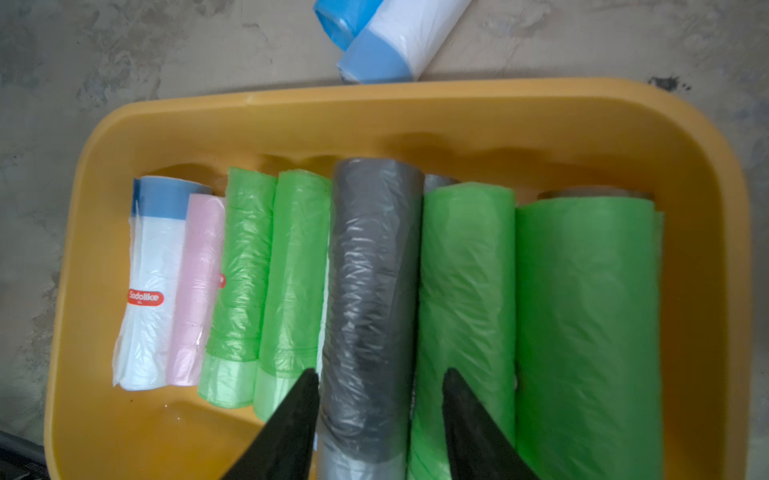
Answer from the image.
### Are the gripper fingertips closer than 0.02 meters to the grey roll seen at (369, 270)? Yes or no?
No.

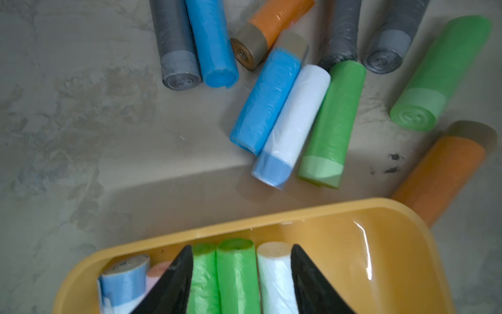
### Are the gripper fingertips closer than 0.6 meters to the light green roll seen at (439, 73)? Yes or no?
Yes.

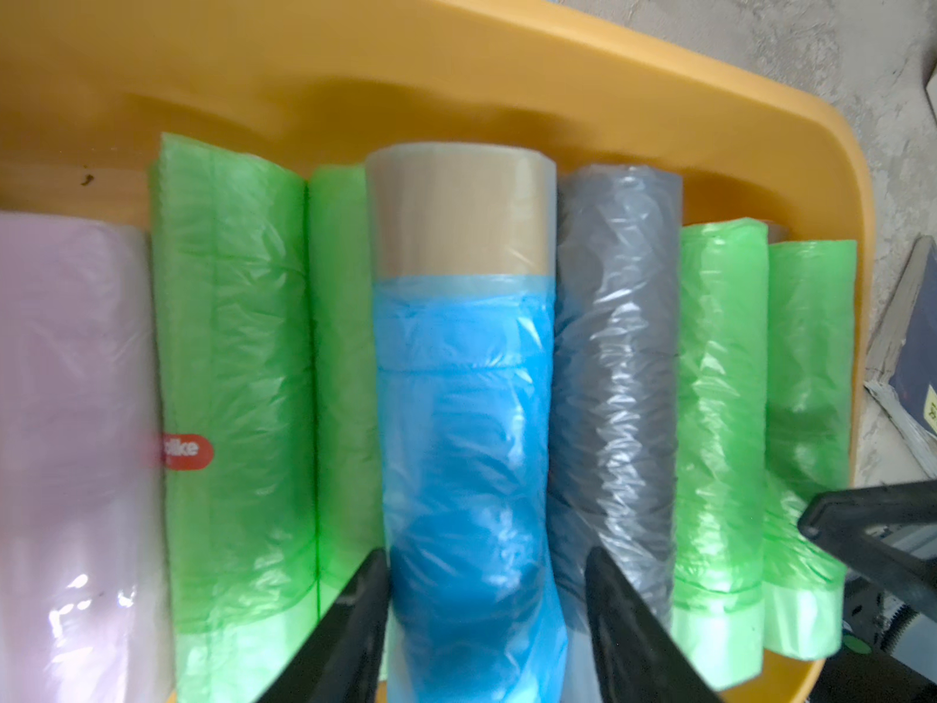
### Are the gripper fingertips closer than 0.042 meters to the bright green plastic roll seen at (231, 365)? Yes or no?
No.

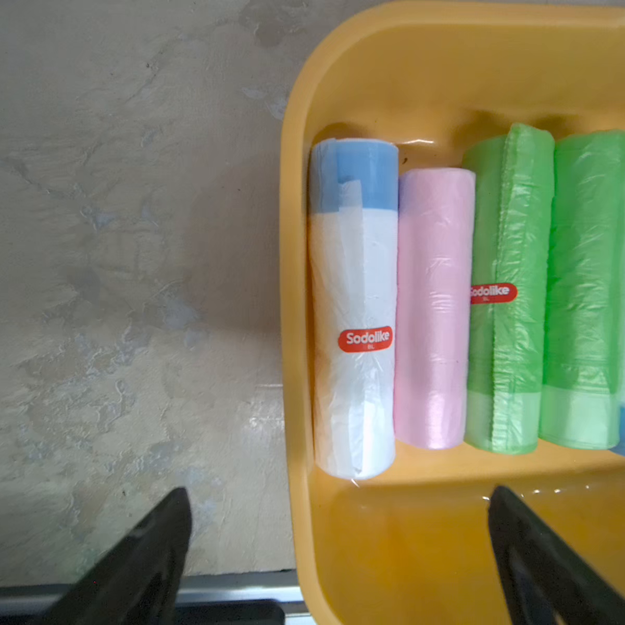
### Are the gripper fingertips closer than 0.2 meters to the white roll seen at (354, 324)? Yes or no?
Yes.

